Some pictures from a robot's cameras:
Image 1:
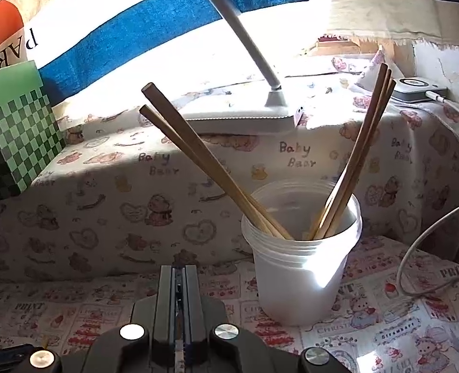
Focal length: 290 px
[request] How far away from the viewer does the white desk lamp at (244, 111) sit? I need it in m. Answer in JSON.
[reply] {"answer_m": 0.259}
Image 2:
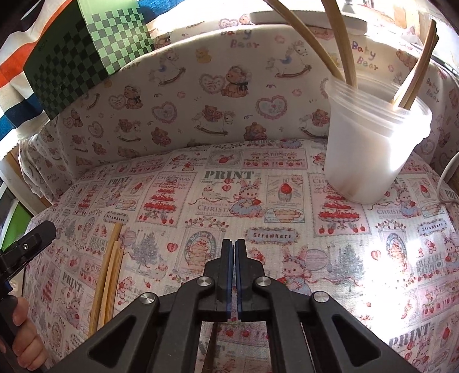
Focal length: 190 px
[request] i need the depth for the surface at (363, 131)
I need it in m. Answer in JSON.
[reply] {"answer_m": 0.098}
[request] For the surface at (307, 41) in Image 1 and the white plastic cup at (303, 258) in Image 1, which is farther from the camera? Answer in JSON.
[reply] {"answer": "surface at (307, 41) in Image 1"}
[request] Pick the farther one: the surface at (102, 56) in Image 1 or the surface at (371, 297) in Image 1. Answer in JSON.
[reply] {"answer": "surface at (102, 56) in Image 1"}
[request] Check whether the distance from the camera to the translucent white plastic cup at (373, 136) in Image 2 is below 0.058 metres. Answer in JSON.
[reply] {"answer": false}
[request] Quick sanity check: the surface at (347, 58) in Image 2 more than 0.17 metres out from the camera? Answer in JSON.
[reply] {"answer": false}
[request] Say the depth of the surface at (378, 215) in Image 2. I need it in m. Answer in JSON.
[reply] {"answer_m": 0.127}
